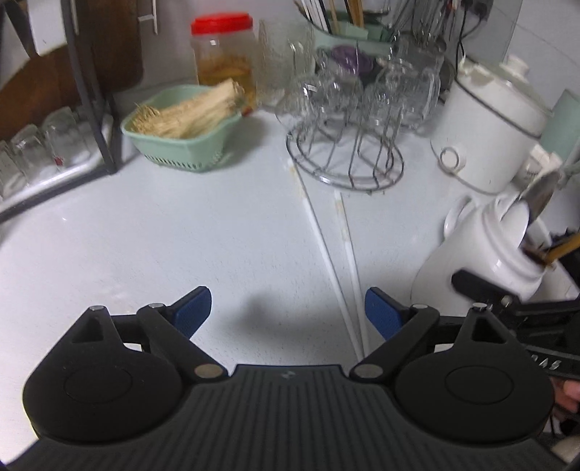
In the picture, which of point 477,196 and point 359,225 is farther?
point 477,196

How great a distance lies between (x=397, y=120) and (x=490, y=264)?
0.258 m

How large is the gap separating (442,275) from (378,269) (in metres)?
0.076

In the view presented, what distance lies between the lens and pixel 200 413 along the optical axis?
45 millimetres

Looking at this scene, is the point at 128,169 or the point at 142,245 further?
the point at 128,169

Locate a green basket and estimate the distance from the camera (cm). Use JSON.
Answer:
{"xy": [182, 144], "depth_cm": 25.2}

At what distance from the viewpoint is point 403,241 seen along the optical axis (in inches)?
10.91

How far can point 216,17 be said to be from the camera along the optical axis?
0.897ft

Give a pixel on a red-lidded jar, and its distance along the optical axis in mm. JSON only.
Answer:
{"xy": [221, 58], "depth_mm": 316}

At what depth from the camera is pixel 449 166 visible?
344 mm

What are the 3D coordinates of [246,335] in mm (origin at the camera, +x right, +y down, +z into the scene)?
(-34, 86, 204)

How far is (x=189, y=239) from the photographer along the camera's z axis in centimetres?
25.6

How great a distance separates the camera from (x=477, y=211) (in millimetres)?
162

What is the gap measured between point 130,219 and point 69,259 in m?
0.088

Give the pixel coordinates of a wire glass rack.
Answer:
(345, 158)

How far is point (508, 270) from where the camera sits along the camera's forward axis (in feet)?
0.431

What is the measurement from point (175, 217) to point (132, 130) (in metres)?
0.131

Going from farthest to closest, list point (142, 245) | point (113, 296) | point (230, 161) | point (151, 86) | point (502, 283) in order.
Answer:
point (151, 86), point (230, 161), point (142, 245), point (113, 296), point (502, 283)

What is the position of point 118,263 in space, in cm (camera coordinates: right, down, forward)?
(-16.8, 3.5, 22.9)

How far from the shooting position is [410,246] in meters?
0.273
